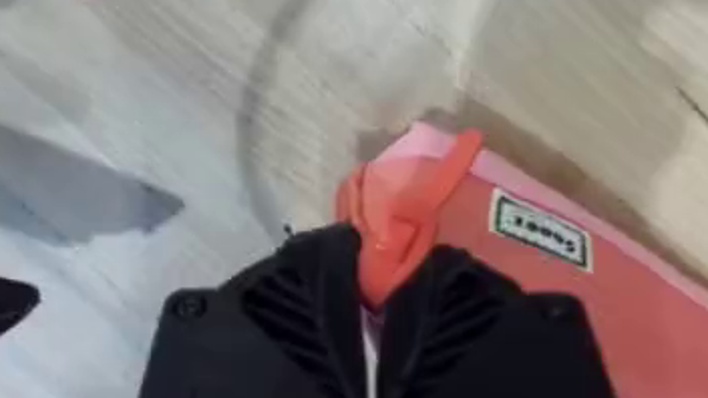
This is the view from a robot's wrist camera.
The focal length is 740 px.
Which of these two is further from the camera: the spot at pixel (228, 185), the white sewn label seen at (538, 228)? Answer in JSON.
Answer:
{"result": "spot at pixel (228, 185)"}
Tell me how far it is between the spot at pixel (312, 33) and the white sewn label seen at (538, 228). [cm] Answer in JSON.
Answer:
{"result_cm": 12.1}
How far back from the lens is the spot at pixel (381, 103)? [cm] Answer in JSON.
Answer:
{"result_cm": 29.7}
